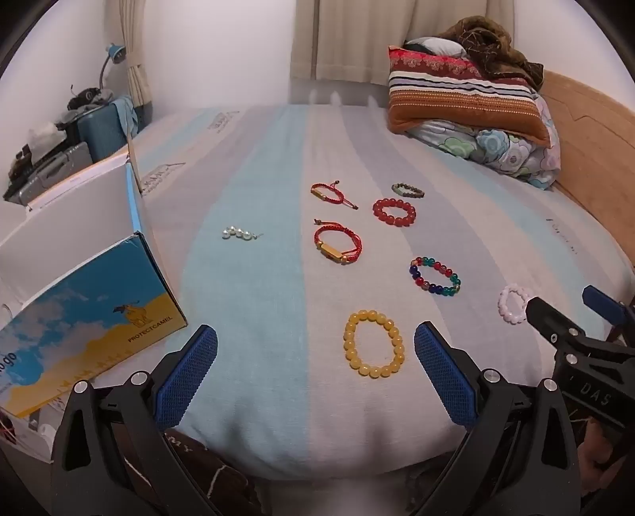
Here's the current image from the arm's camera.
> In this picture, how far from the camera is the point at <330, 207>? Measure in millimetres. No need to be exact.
roughly 381 millimeters
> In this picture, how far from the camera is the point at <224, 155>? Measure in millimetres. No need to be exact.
roughly 588 millimeters
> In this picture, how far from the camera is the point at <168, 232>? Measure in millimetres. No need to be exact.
roughly 323 millimeters
